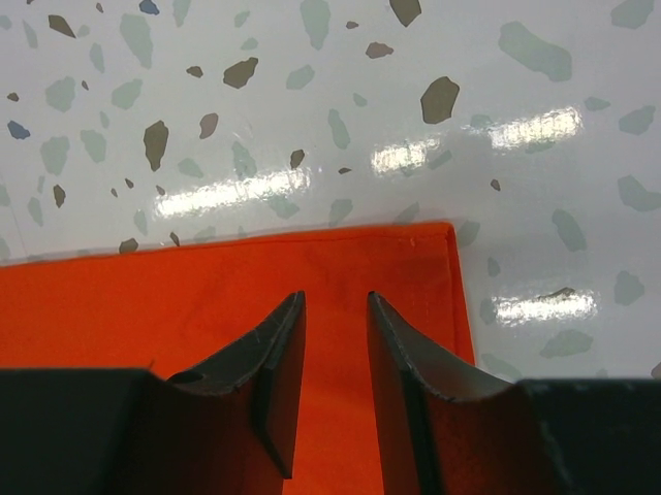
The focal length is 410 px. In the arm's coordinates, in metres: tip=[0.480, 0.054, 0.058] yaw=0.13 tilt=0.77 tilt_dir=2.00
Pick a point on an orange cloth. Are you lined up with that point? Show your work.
Orange cloth: pixel (159, 309)
Spot straight below the gripper: (361, 278)
Gap right in the picture ≈ -0.112 m
Gap up in the picture ≈ -0.024 m
Picture right, in the arm's axes = (cos(yaw), sin(yaw)) = (cos(0.13), sin(0.13)) = (0.992, 0.130)
Picture up, in the arm's axes = (-sin(yaw), cos(yaw)) = (-0.130, 0.992)
Move = gap right × picture right + gap up × picture up = -0.112 × (0.992, 0.130) + (-0.024) × (-0.130, 0.992) = (-0.108, -0.038) m
Target = tip + move = (0.480, 0.054) + (-0.108, -0.038) = (0.372, 0.016) m
Length of the move = √((-0.108)² + (-0.038)²) = 0.114 m
Lined up (within 0.02 m)? 0.114 ≥ 0.02, so no
